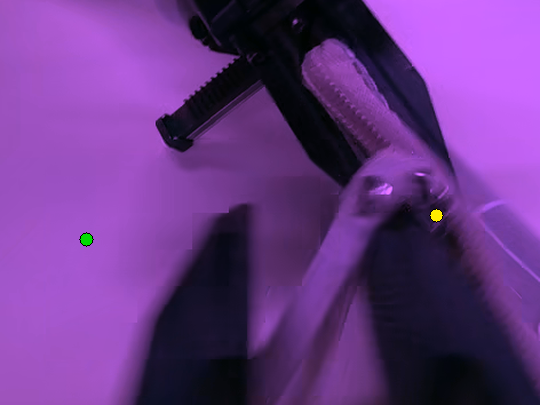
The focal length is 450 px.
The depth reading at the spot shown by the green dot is 14 centimeters.
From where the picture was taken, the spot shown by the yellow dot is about 8 centimeters away.
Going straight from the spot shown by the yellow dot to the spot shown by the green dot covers 11 centimeters.
